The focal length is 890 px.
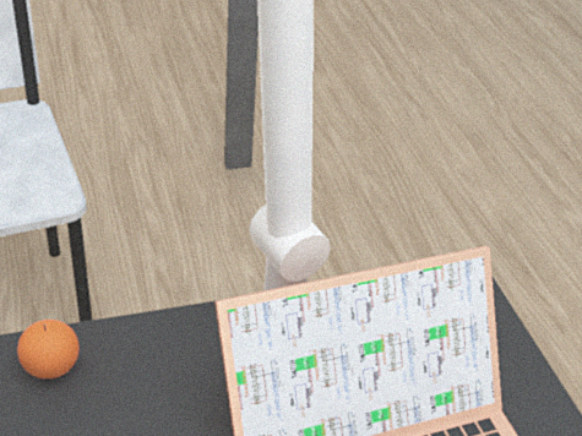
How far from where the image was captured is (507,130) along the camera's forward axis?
2869 millimetres

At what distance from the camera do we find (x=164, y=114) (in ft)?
9.20

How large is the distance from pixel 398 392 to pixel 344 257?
1.41 meters

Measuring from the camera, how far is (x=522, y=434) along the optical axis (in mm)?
979

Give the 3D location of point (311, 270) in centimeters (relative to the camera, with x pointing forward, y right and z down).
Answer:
(96.6, 2.3, 5.6)

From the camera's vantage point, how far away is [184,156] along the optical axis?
8.681 ft

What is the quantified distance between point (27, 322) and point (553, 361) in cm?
125.0

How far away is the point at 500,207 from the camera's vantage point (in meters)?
2.56

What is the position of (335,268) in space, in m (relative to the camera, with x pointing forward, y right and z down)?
(2.320, 0.115, 0.132)

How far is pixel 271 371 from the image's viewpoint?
893 millimetres

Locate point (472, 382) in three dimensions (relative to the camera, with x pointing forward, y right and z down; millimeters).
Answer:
(971, 198, 180)

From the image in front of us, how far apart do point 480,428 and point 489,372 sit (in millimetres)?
60

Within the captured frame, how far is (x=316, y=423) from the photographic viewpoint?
0.92 m

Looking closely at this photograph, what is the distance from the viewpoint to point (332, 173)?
263.2 centimetres

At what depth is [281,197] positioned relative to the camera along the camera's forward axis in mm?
898
